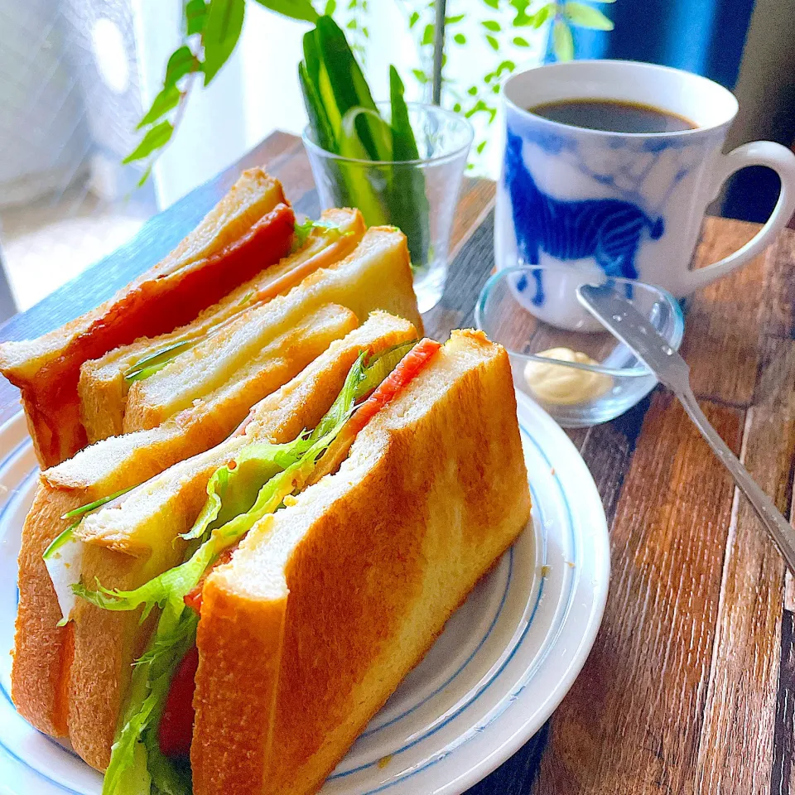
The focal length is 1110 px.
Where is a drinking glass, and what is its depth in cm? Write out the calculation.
Pixel: (406, 189)
Opposite edges: (378, 103), (440, 296)
Span in pixels = sqrt((440 - 378)^2 + (296 - 103)^2) = 203 px
Physical span ≈ 7.4 cm
Depth = focal length * physical span / span in pixels = 1110 * 7.4 / 203 = 40.5 cm
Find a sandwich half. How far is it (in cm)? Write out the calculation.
Pixel: (134, 546)
Opposite edges: (12, 695), (346, 310)
Span in pixels = sqrt((346 - 12)^2 + (695 - 310)^2) = 510 px
Physical span ≈ 12.0 cm
Depth = focal length * physical span / span in pixels = 1110 * 12.0 / 510 = 26.1 cm
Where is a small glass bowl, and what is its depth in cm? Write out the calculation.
Pixel: (597, 344)
Opposite edges: (478, 303), (655, 379)
Span in pixels = sqrt((655 - 478)^2 + (379 - 303)^2) = 193 px
Physical span ≈ 6.6 cm
Depth = focal length * physical span / span in pixels = 1110 * 6.6 / 193 = 38.0 cm
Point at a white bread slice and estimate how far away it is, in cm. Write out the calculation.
Pixel: (170, 514)
Opposite edges: (70, 739), (378, 312)
Span in pixels = sqrt((378 - 70)^2 + (739 - 312)^2) = 526 px
Physical span ≈ 12.2 cm
Depth = focal length * physical span / span in pixels = 1110 * 12.2 / 526 = 25.7 cm
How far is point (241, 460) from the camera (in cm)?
26.6
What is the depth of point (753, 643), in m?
0.29
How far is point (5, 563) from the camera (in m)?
0.29
